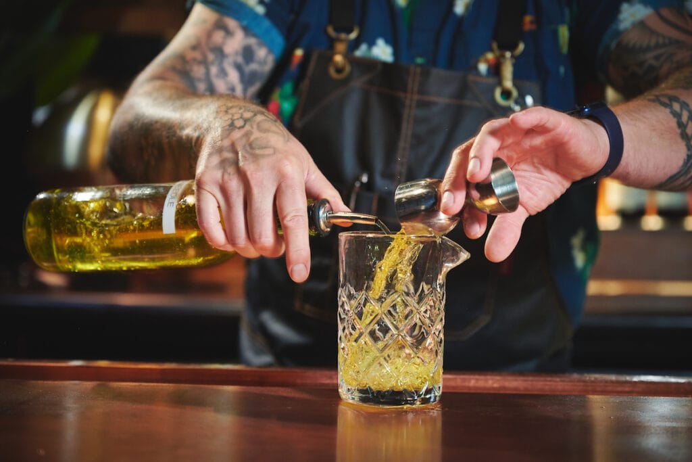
[INFO] object length the brass apron buckle at pixel (507,74): 6 cm
[INFO] the glass bottle width: 8 cm
[INFO] the glass bottle overall length: 29 cm
